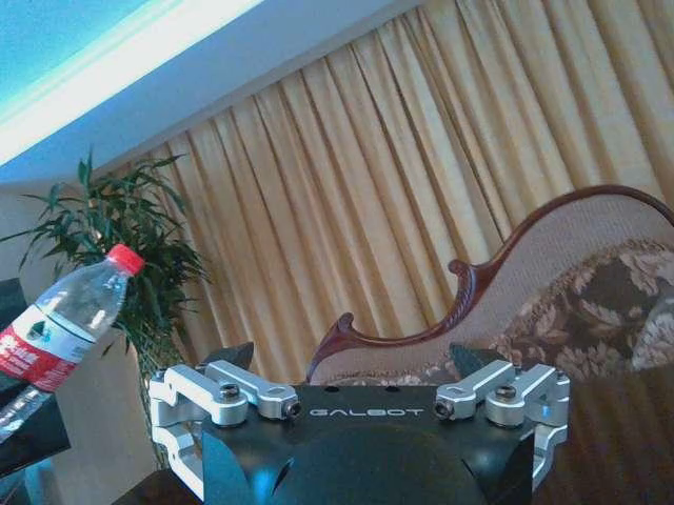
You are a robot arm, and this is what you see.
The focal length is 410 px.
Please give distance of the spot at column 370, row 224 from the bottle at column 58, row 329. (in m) 2.114 meters
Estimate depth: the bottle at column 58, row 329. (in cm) 37.0 centimeters
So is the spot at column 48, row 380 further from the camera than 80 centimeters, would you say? no
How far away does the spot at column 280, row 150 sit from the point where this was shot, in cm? 257.8 centimeters
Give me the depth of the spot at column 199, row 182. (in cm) 277.0 centimeters
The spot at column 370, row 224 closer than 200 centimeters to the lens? no
